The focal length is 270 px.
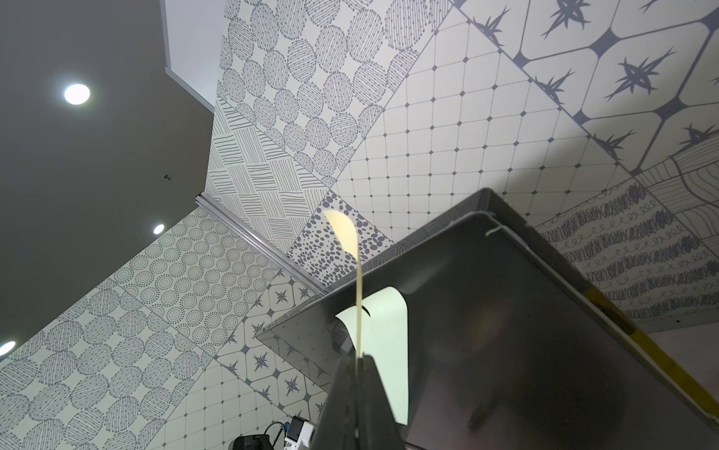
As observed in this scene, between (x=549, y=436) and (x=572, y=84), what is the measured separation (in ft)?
1.227

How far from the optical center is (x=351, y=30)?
16.61 inches

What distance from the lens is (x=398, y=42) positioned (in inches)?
15.97

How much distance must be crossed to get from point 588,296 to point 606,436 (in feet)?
0.430

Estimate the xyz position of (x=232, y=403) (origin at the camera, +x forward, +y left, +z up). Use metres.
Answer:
(0.716, 0.330, -0.432)

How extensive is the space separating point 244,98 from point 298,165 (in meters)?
0.179

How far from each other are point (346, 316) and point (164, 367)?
0.690 metres

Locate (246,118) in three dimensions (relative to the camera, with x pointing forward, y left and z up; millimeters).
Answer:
(628, 267, 235)

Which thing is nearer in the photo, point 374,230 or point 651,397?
point 651,397

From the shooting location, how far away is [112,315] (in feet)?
2.200

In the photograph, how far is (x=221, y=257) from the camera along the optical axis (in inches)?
33.96

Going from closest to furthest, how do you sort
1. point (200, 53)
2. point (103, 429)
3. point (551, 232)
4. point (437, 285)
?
point (437, 285) < point (551, 232) < point (103, 429) < point (200, 53)

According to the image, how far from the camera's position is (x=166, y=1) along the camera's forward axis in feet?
2.114

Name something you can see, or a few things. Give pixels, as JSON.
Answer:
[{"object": "yellow sticky note", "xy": [345, 228]}]

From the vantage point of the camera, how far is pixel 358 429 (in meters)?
0.070

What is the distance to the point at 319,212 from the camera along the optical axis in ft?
2.381

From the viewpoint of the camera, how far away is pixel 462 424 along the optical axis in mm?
311
